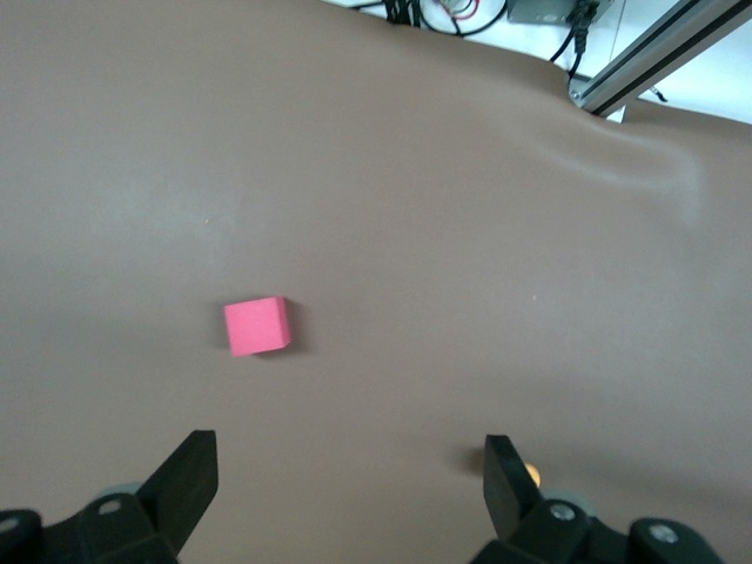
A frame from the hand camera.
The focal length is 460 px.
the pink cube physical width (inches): 2.6
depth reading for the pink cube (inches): 20.4
